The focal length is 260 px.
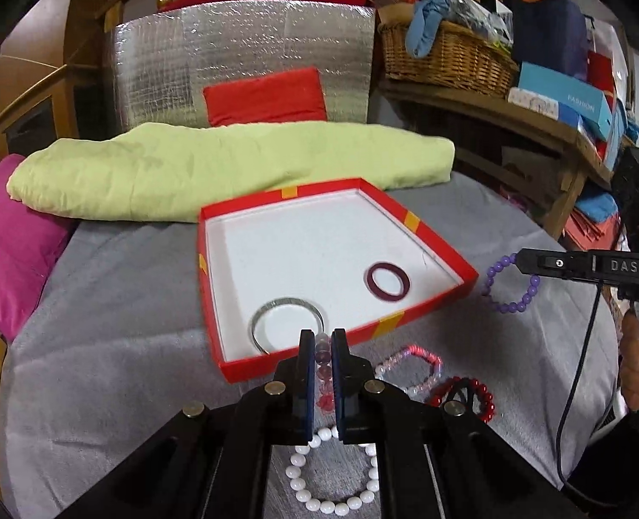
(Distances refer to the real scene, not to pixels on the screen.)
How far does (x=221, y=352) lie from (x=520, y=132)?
71.5cm

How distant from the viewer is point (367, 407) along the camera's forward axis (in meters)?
0.072

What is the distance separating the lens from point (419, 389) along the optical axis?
6.89 inches

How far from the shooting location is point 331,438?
0.486ft

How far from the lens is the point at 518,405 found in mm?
151

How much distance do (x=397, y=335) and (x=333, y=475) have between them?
132mm

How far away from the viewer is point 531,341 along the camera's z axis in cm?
20.2

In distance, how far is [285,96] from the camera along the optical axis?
0.754 m

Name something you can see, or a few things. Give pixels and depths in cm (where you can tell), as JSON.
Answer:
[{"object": "red box", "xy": [427, 307], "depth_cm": 22.2}, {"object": "foil panel", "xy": [242, 63], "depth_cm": 69.3}, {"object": "pink bead bracelet", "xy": [324, 362]}]

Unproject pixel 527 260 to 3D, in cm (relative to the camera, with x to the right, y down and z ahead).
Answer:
(16.1, -0.1, 15.5)

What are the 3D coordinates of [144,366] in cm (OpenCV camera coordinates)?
(-15.5, 9.3, 17.9)

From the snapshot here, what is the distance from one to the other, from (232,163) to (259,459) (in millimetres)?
406

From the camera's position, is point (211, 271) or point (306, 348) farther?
point (211, 271)

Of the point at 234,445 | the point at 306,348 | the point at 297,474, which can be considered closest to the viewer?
the point at 234,445

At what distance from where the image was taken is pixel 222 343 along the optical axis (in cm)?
20.1

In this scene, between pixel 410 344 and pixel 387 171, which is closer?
pixel 410 344

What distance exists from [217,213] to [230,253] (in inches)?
3.64

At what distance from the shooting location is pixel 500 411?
15.0cm
